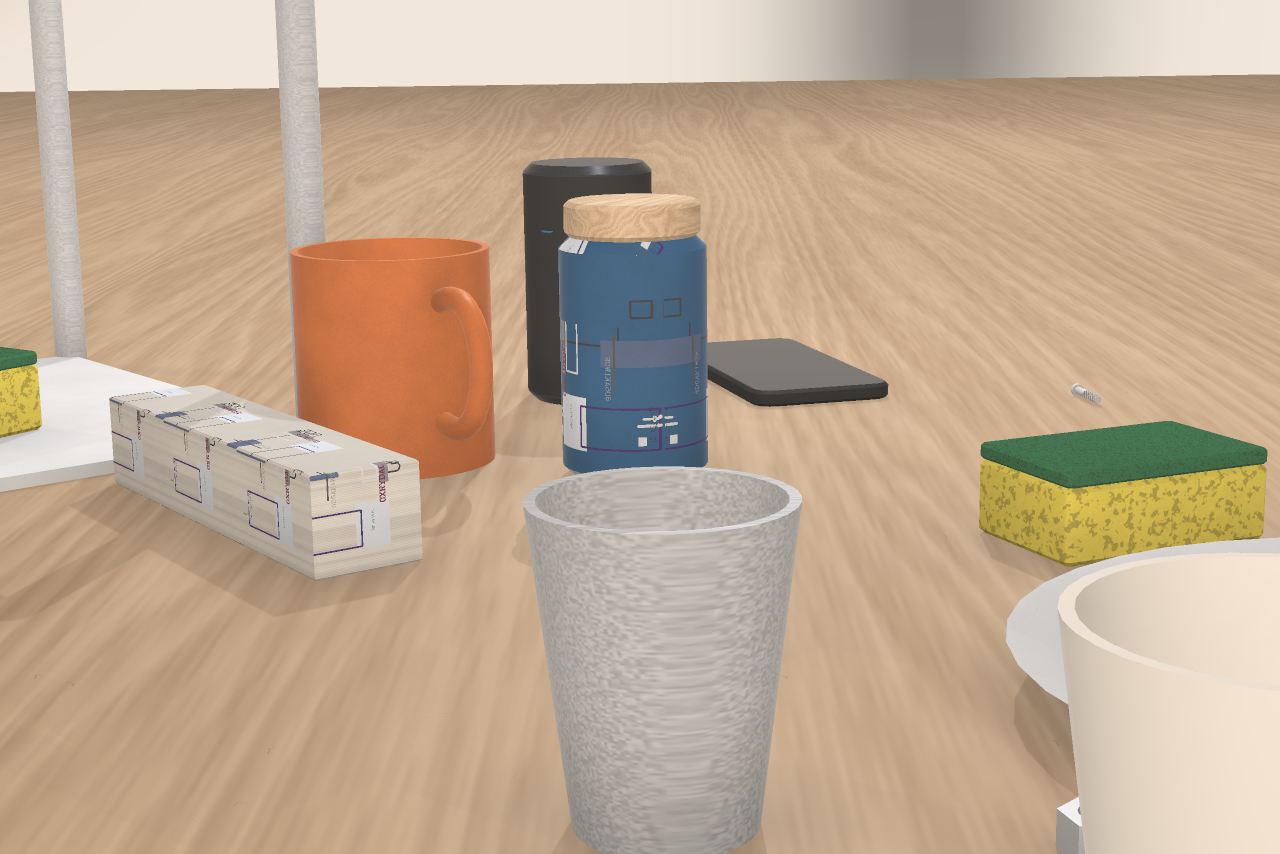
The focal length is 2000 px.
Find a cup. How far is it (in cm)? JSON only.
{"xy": [664, 648], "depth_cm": 46.1}
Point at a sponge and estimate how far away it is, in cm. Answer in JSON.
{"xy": [1121, 490], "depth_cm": 72.3}
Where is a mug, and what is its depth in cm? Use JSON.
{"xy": [398, 346], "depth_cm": 85.6}
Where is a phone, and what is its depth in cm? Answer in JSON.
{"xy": [787, 374], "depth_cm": 105.7}
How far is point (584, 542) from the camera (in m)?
0.458
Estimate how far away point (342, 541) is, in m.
0.721
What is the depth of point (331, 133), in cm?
326.6
